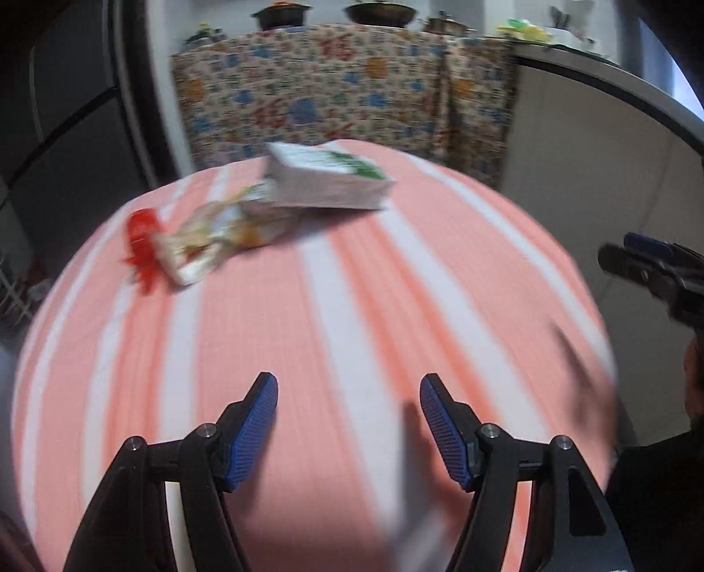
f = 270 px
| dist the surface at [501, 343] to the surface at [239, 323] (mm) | 176 |
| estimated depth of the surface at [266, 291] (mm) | 191 |
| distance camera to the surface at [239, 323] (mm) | 173 |
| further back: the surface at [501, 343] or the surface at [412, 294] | surface at [412, 294] |
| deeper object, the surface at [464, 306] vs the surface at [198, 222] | surface at [198, 222] |
